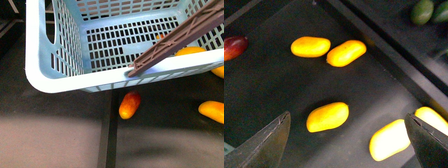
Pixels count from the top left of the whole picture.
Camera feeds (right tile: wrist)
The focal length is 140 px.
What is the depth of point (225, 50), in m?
0.42
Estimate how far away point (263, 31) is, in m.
0.49
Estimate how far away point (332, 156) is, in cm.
35.2
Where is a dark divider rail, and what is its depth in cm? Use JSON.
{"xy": [392, 59], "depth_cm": 34.8}
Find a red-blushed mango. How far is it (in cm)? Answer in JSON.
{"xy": [235, 47], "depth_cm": 43.5}
